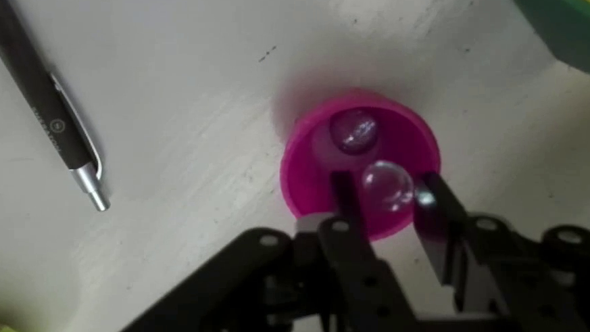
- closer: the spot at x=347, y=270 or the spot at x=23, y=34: spot at x=347, y=270
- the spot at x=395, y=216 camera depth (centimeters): 18.3
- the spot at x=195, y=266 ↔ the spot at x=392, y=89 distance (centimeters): 12.2
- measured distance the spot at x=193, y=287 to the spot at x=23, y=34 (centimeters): 12.8
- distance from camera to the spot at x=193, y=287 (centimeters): 10.5
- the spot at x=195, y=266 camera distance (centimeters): 23.7
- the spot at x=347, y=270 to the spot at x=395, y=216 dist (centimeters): 8.3
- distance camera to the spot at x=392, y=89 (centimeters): 20.5
